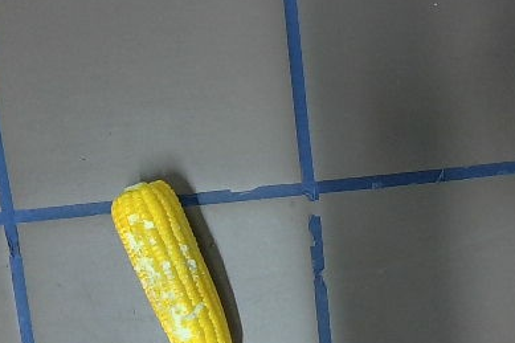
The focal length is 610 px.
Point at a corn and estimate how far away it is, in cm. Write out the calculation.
Pixel: (150, 220)
Edge pixels: (152, 307), (211, 281)
Span in pixels = √((211 - 152)² + (307 - 281)²) = 64 px
True span ≈ 4.8 cm
Depth = focal length × true span / span in pixels = 610 × 4.8 / 64 = 45.8 cm
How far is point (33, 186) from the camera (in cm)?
48.7
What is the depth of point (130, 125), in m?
0.482
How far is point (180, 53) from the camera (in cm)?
47.6
